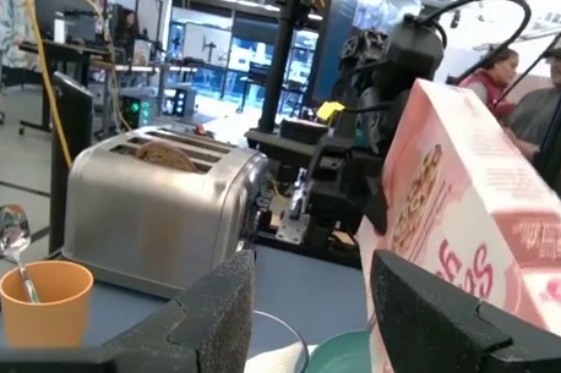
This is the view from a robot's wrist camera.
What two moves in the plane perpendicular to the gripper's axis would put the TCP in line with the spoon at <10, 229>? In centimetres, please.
left 27.6cm and down 9.9cm
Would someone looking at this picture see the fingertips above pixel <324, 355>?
yes
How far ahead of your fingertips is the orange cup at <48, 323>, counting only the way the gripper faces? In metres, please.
0.205m
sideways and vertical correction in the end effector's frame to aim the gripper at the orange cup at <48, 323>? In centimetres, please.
left 22.5cm and down 17.1cm
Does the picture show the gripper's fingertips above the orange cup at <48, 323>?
yes
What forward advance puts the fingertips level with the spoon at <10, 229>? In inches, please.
10.1in
